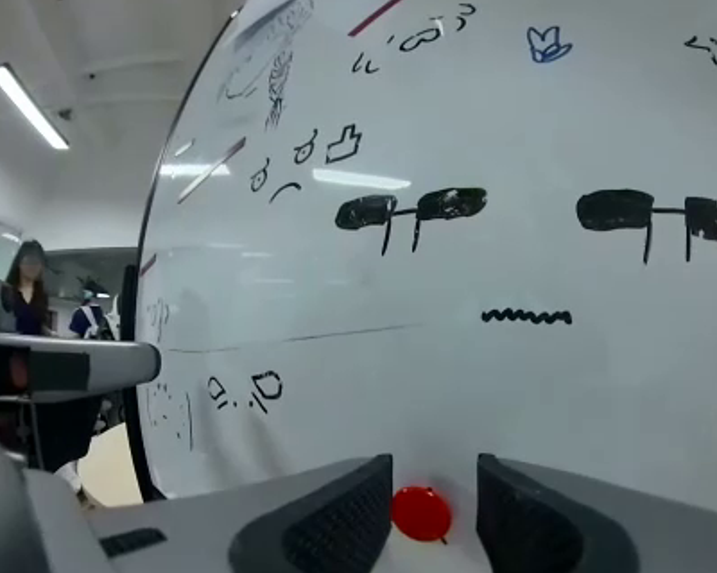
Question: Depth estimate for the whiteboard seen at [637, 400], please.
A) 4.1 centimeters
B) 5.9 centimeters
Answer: B

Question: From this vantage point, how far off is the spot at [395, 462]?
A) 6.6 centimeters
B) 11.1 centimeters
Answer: B

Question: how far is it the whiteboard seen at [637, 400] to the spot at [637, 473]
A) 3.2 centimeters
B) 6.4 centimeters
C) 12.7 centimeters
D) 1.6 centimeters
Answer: A

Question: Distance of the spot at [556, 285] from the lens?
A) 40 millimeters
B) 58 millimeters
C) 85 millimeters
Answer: C

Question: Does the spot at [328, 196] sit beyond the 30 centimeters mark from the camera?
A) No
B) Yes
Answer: A

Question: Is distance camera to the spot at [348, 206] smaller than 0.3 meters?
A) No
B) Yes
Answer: B

